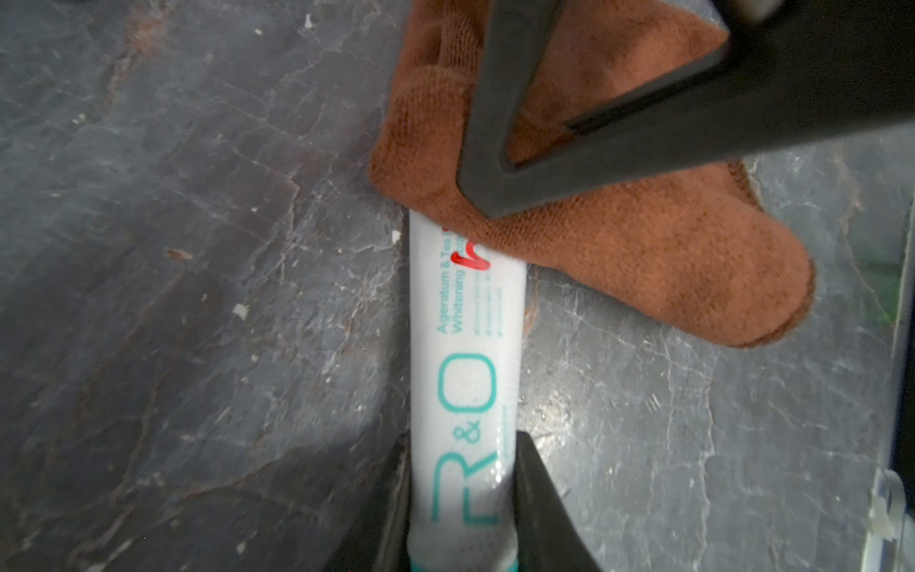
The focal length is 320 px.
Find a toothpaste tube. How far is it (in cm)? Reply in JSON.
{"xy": [465, 346], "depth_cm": 8.5}
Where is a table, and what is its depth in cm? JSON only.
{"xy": [198, 249], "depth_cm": 9.8}
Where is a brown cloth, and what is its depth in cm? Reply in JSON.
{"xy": [644, 249], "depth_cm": 8.8}
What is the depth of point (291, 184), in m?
0.110
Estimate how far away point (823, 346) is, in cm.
15.0
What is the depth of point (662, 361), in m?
0.127
